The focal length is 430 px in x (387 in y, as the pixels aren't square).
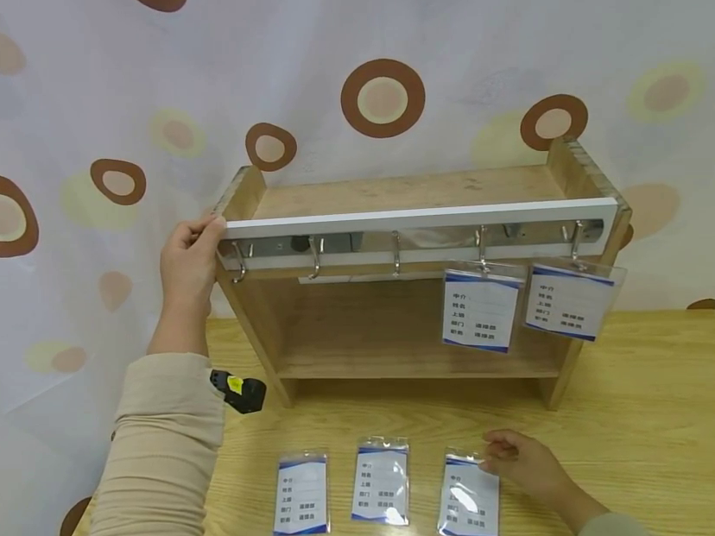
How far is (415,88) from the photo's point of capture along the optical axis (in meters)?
0.511

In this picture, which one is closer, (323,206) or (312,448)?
(323,206)

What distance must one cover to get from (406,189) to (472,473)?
0.412 metres

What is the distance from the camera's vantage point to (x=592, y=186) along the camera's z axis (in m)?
0.413

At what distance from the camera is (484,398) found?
2.085 ft

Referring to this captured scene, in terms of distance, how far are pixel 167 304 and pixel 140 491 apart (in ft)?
0.519

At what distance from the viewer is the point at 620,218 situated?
0.372 metres

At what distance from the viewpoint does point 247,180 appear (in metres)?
0.527

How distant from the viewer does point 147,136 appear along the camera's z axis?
550 millimetres

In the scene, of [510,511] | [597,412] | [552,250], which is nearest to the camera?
[552,250]

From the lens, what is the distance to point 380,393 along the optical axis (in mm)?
660

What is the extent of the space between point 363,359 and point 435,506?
0.699 feet

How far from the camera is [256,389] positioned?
1.239 ft

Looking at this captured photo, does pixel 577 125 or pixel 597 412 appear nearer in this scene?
pixel 577 125

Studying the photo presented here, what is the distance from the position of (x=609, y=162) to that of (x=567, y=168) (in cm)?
11.8

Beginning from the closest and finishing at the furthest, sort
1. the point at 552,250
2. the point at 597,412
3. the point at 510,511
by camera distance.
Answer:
1. the point at 552,250
2. the point at 510,511
3. the point at 597,412

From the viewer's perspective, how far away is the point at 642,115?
50.5 centimetres

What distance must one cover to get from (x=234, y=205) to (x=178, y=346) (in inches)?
8.44

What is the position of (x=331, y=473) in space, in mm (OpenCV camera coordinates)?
(-35, 307, 574)

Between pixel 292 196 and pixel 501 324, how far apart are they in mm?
316

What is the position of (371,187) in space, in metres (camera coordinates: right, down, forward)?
(0.018, -0.116, 0.561)

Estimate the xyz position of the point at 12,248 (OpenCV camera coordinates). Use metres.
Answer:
(-0.379, -0.024, 0.457)
